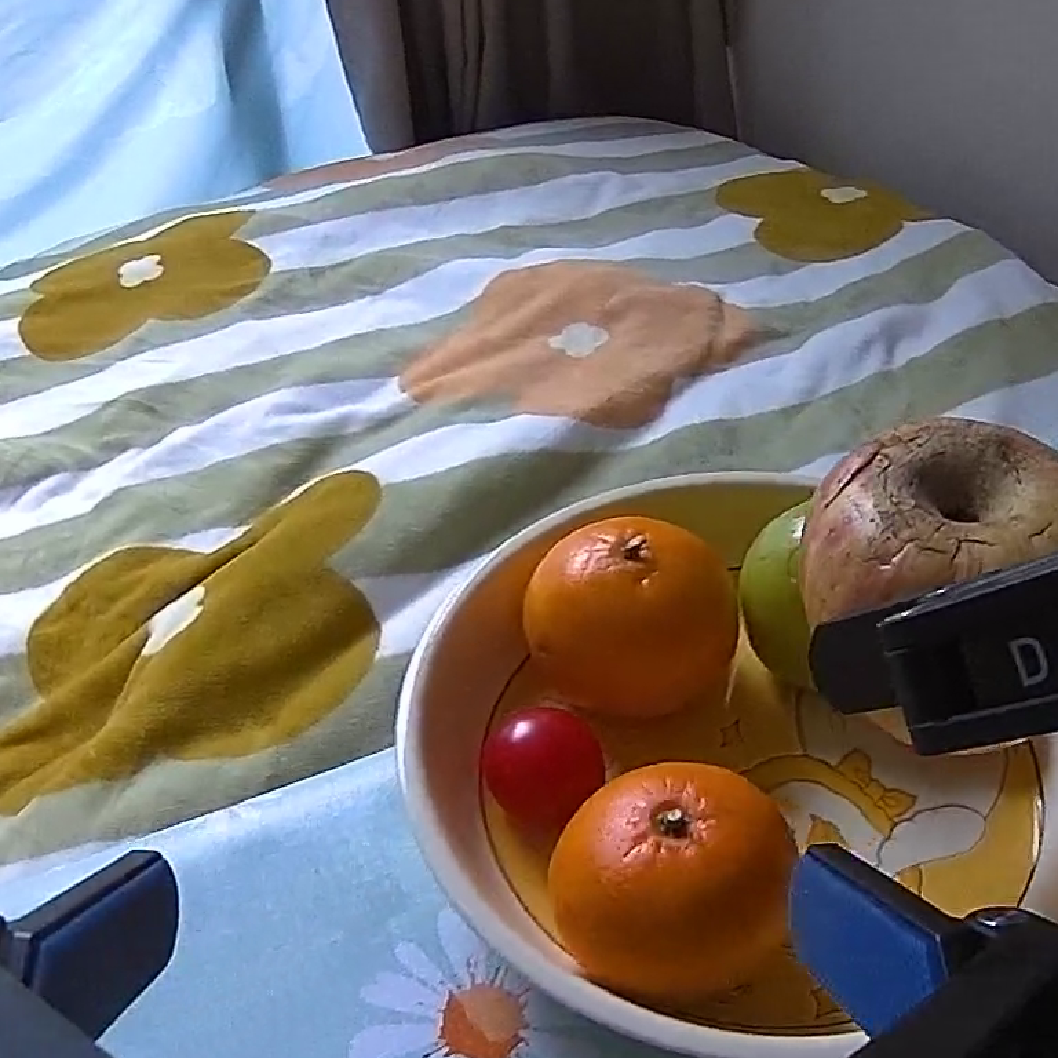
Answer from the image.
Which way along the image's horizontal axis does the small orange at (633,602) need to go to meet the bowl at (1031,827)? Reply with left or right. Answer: right
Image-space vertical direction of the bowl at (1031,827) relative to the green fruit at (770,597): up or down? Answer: down
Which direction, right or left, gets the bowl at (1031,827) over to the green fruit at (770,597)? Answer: left
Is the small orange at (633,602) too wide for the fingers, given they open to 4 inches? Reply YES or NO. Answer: NO
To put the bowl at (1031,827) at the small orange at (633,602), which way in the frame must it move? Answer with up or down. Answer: up
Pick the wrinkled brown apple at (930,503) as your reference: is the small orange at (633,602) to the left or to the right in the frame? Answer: left
